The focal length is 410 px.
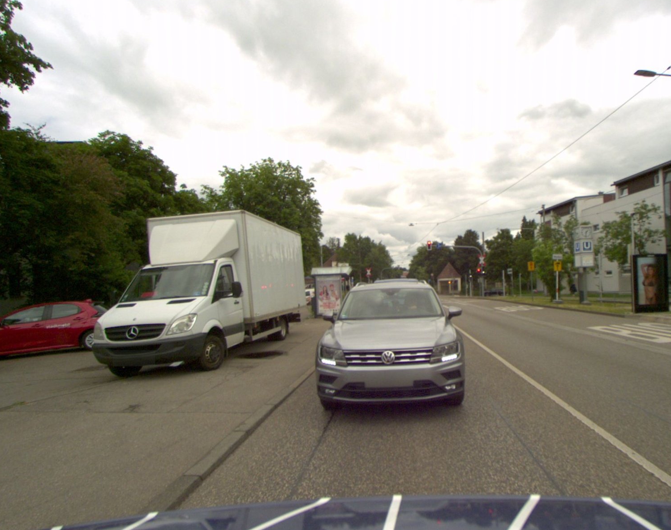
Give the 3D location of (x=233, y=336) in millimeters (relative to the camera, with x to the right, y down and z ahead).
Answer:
(-2088, 1563, 9095)

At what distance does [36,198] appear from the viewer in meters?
15.2

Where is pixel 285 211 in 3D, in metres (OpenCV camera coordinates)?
(-4.96, -5.69, 46.16)

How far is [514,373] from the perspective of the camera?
7034 millimetres

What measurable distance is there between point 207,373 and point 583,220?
46499 mm

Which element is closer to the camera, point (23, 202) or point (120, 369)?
point (120, 369)

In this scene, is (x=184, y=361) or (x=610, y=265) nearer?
(x=184, y=361)

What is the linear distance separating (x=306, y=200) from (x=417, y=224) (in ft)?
52.9

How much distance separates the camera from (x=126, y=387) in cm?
774

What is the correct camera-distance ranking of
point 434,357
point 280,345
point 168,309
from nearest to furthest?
point 434,357 → point 168,309 → point 280,345

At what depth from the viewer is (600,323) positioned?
1387 cm

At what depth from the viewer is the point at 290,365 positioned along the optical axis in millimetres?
9097

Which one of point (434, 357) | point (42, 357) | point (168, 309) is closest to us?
point (434, 357)

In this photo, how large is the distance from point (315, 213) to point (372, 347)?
4763 cm

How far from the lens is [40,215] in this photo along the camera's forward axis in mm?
16283

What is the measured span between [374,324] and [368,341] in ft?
6.31

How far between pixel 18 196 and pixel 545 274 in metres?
25.4

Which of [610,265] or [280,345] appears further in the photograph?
[610,265]

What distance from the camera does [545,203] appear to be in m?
44.8

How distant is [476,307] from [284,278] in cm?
1936

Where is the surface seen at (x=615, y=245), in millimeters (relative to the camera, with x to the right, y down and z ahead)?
(23676, -1662, 31328)

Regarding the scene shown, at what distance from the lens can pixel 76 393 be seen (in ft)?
25.5

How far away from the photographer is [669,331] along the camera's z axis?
35.2 feet
